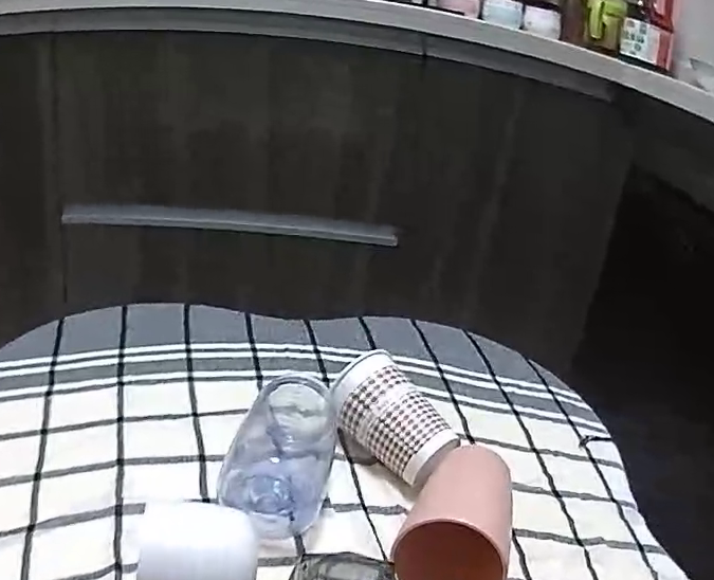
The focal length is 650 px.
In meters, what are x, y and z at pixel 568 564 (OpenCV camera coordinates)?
(0.166, 0.188, 0.435)

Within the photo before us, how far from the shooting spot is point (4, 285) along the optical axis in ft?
3.550

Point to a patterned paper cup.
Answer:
(388, 417)

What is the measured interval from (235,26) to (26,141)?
1.300ft

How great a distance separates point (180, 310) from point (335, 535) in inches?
12.97

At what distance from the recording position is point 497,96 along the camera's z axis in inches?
42.42

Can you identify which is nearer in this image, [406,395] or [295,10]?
[406,395]

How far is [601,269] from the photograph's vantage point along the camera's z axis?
1.215 meters

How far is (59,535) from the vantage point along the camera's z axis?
1.186ft

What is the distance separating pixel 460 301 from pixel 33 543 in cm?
98.3

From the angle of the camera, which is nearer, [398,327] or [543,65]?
[398,327]

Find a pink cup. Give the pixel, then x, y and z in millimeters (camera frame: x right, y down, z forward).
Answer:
(457, 547), at (69, 155, 384)

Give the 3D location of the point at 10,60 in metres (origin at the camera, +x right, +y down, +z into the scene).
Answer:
(-0.530, -0.405, 0.916)

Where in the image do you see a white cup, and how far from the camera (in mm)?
(195, 565), 304 mm

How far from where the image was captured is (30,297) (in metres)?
1.101

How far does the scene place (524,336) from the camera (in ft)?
4.207

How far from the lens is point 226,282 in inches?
45.46

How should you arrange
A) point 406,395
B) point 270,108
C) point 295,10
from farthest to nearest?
1. point 270,108
2. point 295,10
3. point 406,395

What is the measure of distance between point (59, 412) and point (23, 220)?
0.699 m

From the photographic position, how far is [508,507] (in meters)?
0.398

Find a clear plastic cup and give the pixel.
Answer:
(282,468)
